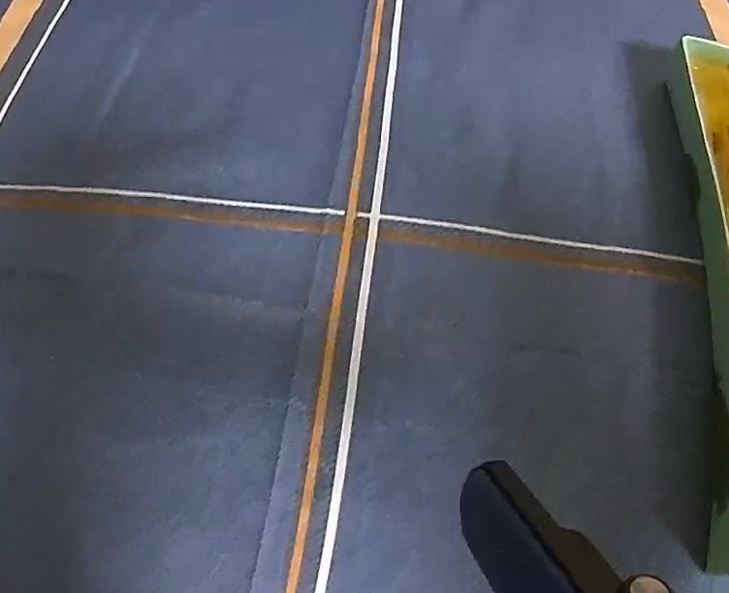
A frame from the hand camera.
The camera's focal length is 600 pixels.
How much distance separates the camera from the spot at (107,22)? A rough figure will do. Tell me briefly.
11 in or so.
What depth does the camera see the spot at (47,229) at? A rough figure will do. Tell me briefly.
The depth is 9 in.
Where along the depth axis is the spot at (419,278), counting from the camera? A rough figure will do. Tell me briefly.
Looks like 9 in.
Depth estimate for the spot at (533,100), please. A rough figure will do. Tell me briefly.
Close to 10 in.
